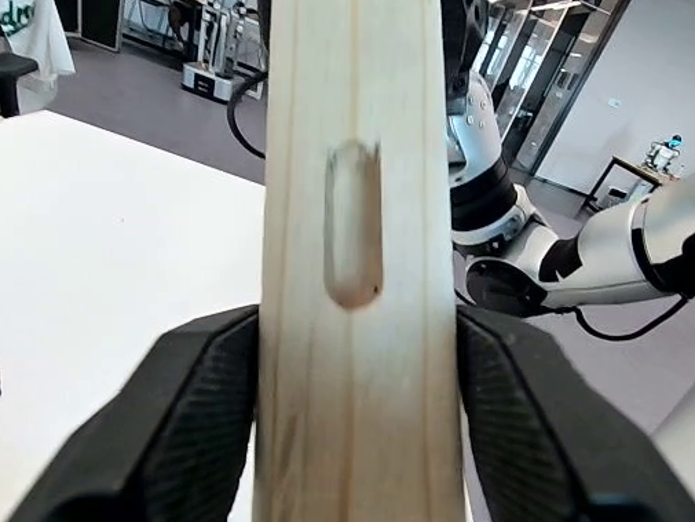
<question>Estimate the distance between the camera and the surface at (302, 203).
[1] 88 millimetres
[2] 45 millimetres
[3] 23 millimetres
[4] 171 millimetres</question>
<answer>1</answer>
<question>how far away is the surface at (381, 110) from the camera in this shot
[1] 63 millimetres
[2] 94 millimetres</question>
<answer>2</answer>
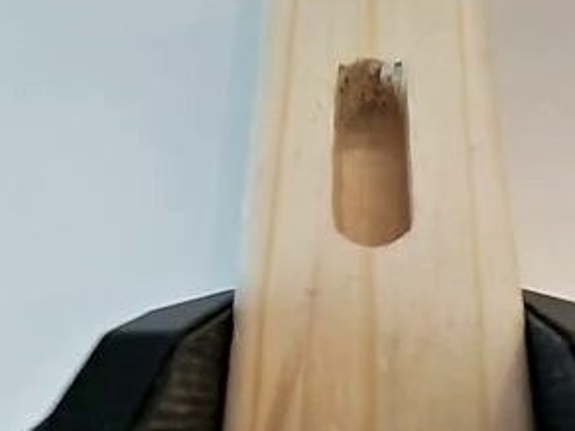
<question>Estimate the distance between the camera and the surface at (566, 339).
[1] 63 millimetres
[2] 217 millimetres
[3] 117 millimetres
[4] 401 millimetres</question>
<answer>1</answer>
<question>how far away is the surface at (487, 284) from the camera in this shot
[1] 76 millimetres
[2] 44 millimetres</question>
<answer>1</answer>
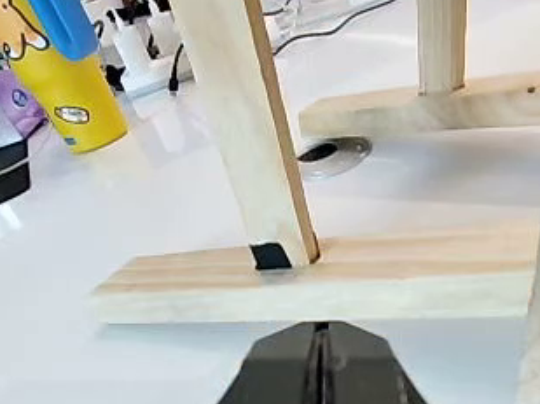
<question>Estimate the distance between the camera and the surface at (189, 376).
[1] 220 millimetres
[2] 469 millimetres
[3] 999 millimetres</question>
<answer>1</answer>
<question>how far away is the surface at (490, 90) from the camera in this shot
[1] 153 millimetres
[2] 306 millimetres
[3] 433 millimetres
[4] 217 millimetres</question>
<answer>2</answer>
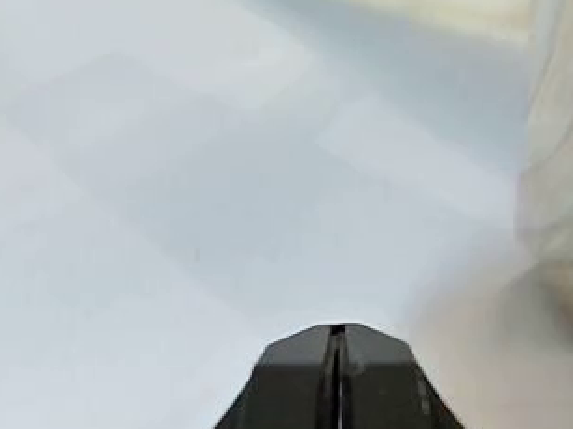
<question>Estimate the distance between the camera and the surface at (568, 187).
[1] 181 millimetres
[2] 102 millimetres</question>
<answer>2</answer>
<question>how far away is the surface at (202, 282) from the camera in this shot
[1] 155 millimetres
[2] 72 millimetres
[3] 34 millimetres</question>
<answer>1</answer>
